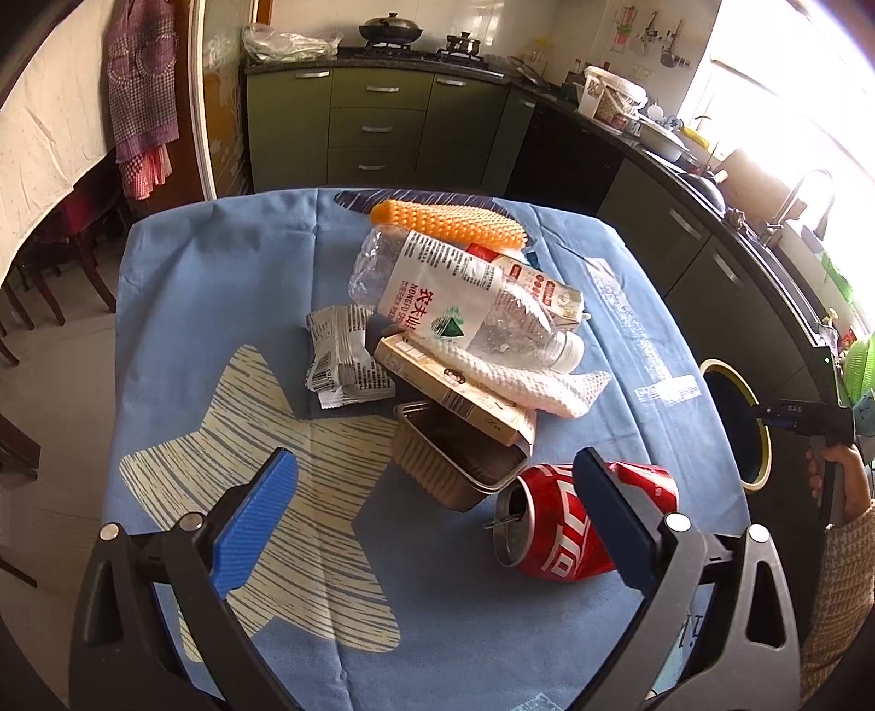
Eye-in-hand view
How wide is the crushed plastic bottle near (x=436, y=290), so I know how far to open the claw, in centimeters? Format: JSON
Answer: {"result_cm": 6.0}
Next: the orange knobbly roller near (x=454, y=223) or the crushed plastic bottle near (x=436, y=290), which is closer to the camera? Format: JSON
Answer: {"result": "crushed plastic bottle"}
